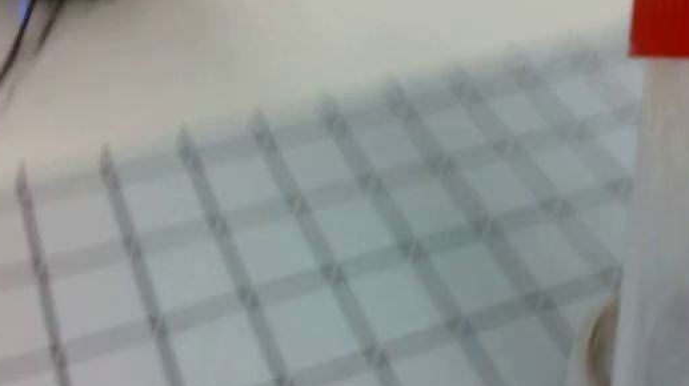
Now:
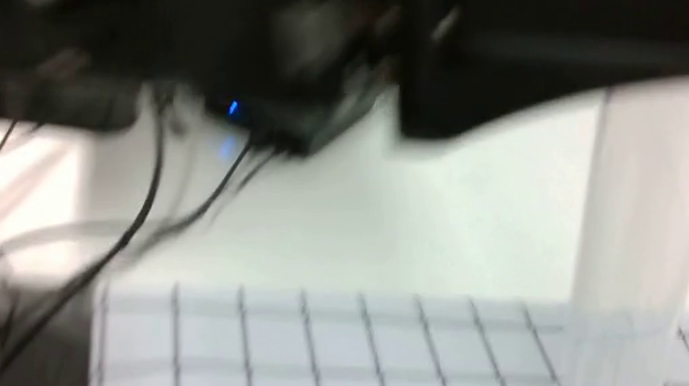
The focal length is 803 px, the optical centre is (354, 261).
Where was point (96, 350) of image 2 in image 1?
out of view
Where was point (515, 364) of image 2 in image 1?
[387, 162]
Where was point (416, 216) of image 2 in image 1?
[242, 16]
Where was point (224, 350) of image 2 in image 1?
[5, 256]
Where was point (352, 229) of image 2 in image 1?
[161, 55]
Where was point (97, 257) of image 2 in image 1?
out of view
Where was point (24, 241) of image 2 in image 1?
out of view
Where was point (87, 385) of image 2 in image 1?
out of view
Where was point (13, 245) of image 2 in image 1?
out of view
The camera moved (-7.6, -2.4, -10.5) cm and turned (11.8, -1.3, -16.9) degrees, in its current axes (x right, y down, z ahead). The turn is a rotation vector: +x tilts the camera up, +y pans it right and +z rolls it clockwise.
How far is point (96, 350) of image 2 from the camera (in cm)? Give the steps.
Match in image 1: out of view, so can't triangulate
Depth ~ 44.8 cm
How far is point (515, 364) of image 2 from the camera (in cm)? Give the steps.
Match in image 1: (387, 162)
Lens distortion: small
Without the rotation = (387, 162) rotated by (-11.8, 1.3, 16.9) degrees = (408, 342)
Disparity in x = 408 - 515 = -107 px
Pixels from centre = 408 - 354 = 54 px
Depth = (focal length * move right - pixels from centre * move ahead) / disparity = (803 * (-7.6) - 54 * (-10.5)) / (-107) = (-6102.8 - (-567)) / (-107) = -5535.8 / (-107) = 51.7 cm
